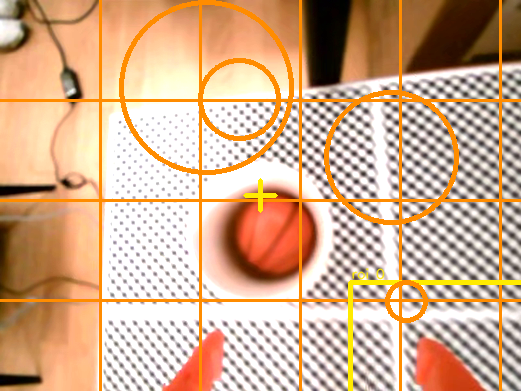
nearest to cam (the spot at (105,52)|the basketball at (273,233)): the basketball at (273,233)
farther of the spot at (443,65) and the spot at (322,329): the spot at (443,65)
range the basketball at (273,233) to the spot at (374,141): 12 cm
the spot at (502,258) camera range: 23 cm
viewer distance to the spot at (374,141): 25 cm
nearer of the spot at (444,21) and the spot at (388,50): the spot at (444,21)
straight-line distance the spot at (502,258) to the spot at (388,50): 51 cm
